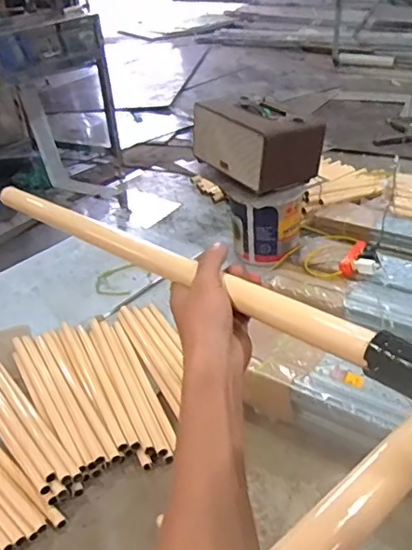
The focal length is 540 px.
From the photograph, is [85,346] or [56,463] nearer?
[56,463]

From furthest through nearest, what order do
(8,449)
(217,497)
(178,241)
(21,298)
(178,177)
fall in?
1. (178,177)
2. (178,241)
3. (21,298)
4. (8,449)
5. (217,497)

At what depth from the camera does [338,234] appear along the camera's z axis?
2.158 metres

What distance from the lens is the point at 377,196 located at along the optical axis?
224.9 cm

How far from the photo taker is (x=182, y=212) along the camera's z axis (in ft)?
8.138

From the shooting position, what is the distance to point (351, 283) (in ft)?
5.818

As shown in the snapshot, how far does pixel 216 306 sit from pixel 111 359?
1221 mm

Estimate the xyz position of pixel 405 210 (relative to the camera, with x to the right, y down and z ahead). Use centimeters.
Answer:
(77.5, -25.2, 210.0)

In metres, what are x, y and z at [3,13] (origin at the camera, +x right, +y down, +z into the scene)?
(-0.922, -1.190, 2.523)

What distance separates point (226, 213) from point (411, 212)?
0.778 metres

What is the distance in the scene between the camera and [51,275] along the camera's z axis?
2067 mm

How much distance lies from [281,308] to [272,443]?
1031 mm

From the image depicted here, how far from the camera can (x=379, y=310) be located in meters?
1.534

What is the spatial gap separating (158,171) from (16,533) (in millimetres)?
2017

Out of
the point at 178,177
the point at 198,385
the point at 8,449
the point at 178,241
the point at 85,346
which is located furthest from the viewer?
the point at 178,177

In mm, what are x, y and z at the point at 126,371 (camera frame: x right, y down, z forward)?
(-230, 279, 1568)

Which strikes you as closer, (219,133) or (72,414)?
(72,414)

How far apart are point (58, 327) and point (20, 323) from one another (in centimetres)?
20.8

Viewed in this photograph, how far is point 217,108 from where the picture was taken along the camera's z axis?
1.792 m

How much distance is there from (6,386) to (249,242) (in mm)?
973

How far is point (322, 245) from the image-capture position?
78.12 inches

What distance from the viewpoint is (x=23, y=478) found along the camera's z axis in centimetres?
127.9

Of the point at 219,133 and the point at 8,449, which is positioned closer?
the point at 8,449
